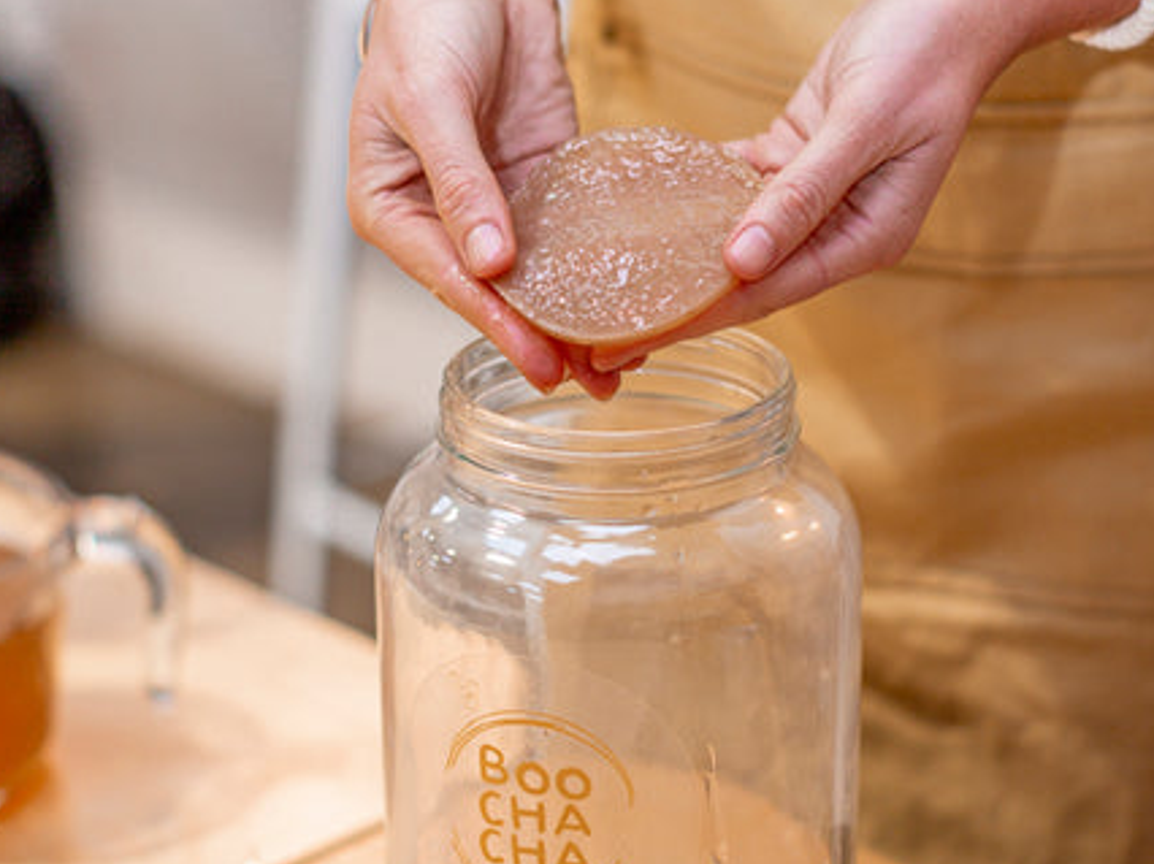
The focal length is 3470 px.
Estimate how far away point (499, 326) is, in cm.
104.8
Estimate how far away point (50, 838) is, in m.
1.203
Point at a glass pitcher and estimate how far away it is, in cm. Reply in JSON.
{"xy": [621, 765], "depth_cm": 100.4}
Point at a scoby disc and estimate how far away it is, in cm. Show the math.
Position in the image: (624, 234)
Edge pixels: (513, 304), (743, 161)
Span in pixels = √((743 - 513)² + (304 - 161)²) = 271 px
Real span ≈ 8.4 cm
Distance from the camera = focal length × real span / span in pixels = 3470 × 8.4 / 271 = 107.6 cm
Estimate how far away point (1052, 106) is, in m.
1.303
